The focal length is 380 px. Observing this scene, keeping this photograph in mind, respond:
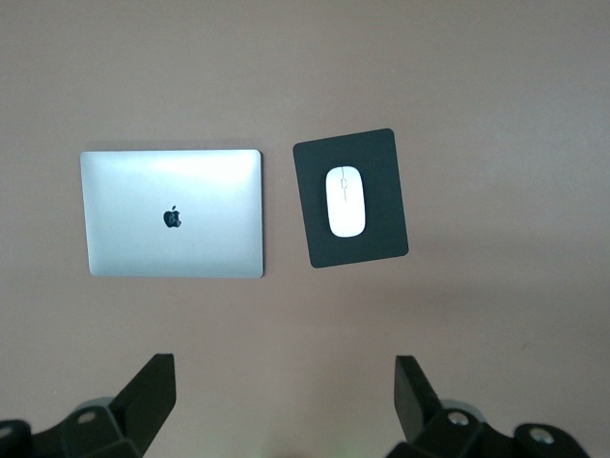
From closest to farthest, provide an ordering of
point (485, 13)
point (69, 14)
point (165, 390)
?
point (165, 390)
point (485, 13)
point (69, 14)

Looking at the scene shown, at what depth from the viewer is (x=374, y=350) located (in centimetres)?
64.5

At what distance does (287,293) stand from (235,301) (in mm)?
93

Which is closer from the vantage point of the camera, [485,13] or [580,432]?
[485,13]

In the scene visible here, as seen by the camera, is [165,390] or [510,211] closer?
[165,390]

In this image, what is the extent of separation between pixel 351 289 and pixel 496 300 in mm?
243

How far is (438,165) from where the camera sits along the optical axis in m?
0.601

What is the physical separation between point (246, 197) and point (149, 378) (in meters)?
0.501

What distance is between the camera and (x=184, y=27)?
59.8 cm

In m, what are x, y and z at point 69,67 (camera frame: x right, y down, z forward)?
(-0.389, -0.266, 0.617)

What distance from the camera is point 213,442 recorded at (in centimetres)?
68.4

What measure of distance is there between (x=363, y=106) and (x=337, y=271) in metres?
0.272

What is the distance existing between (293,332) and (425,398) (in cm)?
55.2

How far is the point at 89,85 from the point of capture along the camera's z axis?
61.8cm

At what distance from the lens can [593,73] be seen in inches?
22.44

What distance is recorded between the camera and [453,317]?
629 millimetres

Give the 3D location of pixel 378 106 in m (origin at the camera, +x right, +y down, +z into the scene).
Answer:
(0.118, -0.194, 0.595)

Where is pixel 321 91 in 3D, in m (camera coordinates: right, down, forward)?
(0.027, -0.219, 0.598)

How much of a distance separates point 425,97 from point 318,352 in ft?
1.505

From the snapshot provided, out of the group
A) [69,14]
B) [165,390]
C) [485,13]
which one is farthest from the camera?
[69,14]

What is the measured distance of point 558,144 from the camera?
23.05 inches

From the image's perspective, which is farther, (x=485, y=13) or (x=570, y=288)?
(x=570, y=288)

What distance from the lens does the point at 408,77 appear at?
58.7 centimetres
